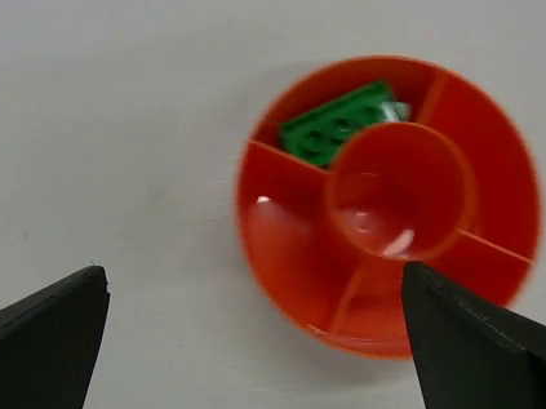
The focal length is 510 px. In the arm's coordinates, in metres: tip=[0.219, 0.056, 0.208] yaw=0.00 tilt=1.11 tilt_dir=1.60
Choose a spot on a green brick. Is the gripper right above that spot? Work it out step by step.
Green brick: at (315, 133)
Going straight down, the gripper lands at: (271, 296)
Error right in the image ≈ 0.024 m
Error up in the image ≈ 0.091 m
Image right, in the arm's axes = (cos(yaw), sin(yaw)) = (cos(0.00), sin(0.00)) = (1.000, 0.000)
Image up, in the arm's axes = (-sin(yaw), cos(yaw)) = (0.000, 1.000)
Move = error right * image right + error up * image up = 0.024 * (1.000, 0.000) + 0.091 * (0.000, 1.000) = (0.024, 0.091) m
New position = tip + move = (0.219, 0.056) + (0.024, 0.091) = (0.243, 0.147) m
Length of the move = sqrt(0.024^2 + 0.091^2) = 0.094 m
Lined up (within 0.02 m)? 0.094 >= 0.02, so no
